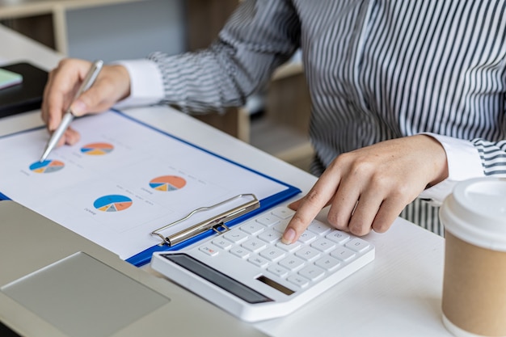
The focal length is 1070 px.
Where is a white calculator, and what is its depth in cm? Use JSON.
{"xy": [266, 265], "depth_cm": 87.3}
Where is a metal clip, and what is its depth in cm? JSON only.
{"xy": [209, 221], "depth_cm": 94.0}
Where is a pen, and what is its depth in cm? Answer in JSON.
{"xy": [69, 112], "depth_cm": 114.5}
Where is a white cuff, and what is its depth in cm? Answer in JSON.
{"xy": [456, 167], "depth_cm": 98.1}
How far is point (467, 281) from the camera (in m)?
0.79
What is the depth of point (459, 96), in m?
1.15
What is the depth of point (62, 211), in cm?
97.1
